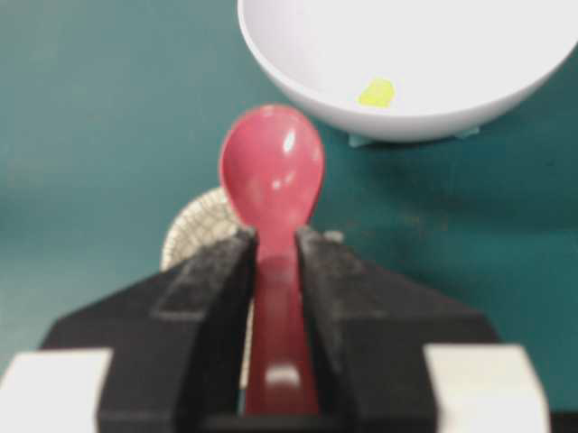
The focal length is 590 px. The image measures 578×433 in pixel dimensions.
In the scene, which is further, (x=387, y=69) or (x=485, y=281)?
(x=387, y=69)

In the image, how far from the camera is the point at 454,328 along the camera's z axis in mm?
84

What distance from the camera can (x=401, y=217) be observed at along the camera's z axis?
280 millimetres

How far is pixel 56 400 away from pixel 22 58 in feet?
1.160

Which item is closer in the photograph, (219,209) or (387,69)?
(219,209)

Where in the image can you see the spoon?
[272, 170]

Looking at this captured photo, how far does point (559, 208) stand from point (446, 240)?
5.5cm

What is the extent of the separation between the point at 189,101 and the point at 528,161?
0.607 ft

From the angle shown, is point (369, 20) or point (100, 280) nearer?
point (100, 280)

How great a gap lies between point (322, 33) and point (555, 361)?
19.8 cm

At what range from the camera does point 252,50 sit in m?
0.251

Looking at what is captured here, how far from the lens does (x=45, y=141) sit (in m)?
0.331

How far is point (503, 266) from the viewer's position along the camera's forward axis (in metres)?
0.262

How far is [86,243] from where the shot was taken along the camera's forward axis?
0.960 ft

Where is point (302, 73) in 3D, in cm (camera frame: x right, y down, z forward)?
(0.8, -7.6, 29.4)

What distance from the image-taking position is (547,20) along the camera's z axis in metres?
0.272

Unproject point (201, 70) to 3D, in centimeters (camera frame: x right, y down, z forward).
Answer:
(-4.9, -9.2, 34.7)

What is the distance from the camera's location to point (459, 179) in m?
0.288
